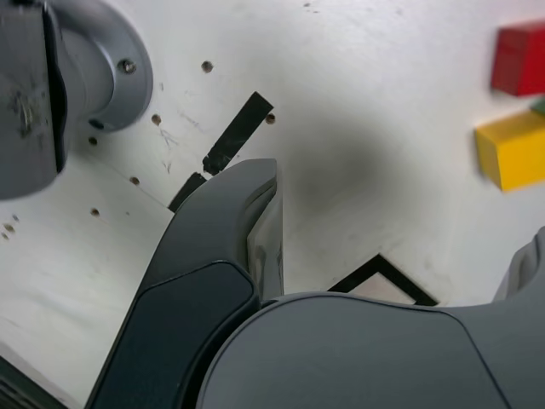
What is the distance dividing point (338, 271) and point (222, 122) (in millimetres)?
194

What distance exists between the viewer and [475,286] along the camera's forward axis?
1.117 feet

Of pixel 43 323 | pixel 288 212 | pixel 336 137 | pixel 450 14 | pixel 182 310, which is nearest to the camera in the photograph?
pixel 182 310

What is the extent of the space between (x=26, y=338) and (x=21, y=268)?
0.15 metres

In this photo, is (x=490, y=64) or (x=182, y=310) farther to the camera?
(x=490, y=64)

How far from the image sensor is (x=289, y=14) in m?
0.24

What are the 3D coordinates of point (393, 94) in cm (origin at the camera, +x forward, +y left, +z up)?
(25.5, -9.6, 8.5)

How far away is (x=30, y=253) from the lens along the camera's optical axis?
0.40 meters

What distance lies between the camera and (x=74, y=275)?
16.10 inches

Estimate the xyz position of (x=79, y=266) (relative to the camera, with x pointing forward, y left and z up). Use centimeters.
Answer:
(40.0, 23.1, -7.4)

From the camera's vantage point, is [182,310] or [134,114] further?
[134,114]

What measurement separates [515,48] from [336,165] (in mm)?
145

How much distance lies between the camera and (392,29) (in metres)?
0.23

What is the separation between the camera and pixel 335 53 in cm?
24.6

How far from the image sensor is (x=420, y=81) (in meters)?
0.25

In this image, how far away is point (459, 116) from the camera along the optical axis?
0.841 feet

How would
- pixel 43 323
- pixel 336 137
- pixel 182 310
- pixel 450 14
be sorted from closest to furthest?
pixel 182 310 < pixel 450 14 < pixel 336 137 < pixel 43 323

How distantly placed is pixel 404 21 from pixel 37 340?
23.95 inches

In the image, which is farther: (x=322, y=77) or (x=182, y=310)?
(x=322, y=77)

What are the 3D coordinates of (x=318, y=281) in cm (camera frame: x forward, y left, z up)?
(36.6, -5.3, -8.4)

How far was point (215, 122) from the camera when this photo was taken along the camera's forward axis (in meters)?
0.29

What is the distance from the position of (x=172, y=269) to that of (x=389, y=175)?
0.826ft

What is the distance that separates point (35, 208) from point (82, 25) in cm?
21.8
